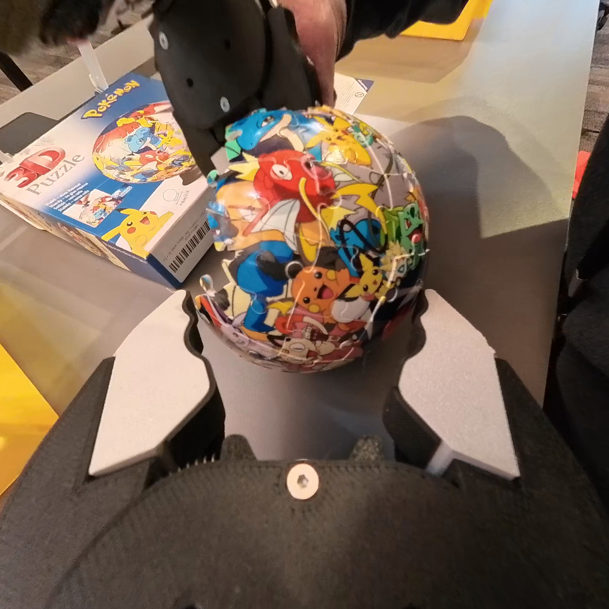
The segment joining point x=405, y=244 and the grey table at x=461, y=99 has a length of 35.0 cm.
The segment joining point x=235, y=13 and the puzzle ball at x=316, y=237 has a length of 11.2 cm.
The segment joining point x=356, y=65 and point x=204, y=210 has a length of 34.9 cm.
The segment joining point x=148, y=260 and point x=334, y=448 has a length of 18.0 cm.
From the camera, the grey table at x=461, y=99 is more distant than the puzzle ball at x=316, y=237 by 22.6 cm.
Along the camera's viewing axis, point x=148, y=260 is 18.3 cm out.
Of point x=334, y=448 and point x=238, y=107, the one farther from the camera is point x=334, y=448.
